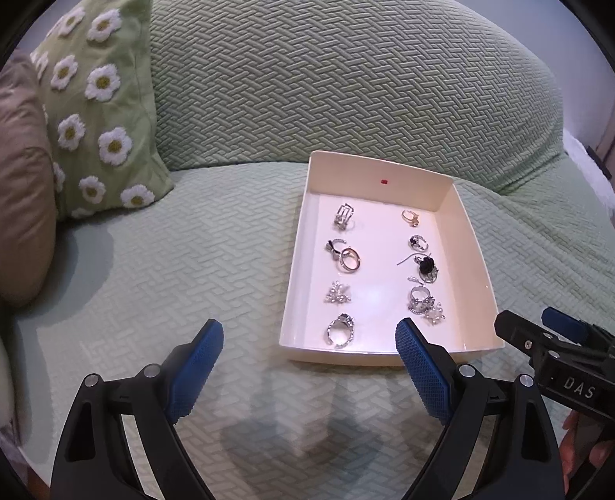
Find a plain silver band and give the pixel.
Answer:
(350, 261)

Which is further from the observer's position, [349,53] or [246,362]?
[349,53]

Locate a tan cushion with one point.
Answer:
(18,193)

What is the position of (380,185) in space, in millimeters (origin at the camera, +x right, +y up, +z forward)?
(84, 74, 259)

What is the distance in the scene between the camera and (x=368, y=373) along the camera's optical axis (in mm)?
166

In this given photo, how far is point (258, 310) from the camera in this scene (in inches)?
7.59

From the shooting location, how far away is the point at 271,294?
0.662 ft

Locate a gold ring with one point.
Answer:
[410, 217]

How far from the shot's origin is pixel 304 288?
206mm

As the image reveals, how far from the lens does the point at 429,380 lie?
0.230 feet

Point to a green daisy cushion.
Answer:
(96, 111)

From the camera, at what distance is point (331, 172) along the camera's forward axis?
10.02 inches

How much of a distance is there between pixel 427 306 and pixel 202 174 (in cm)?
31.8

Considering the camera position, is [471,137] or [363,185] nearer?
[363,185]

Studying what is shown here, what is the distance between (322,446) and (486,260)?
0.269 meters

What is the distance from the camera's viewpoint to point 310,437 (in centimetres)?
13.5

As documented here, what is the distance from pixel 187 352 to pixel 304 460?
0.424 feet

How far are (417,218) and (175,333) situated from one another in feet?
0.937

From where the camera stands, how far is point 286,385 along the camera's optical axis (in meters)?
0.158

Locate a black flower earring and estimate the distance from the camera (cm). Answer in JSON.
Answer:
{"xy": [425, 265], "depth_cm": 21.6}

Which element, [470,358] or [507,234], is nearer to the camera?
[470,358]

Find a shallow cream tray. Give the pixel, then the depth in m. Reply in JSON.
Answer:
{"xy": [477, 247], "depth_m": 0.185}

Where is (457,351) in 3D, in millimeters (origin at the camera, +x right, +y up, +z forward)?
(101, -68, 127)
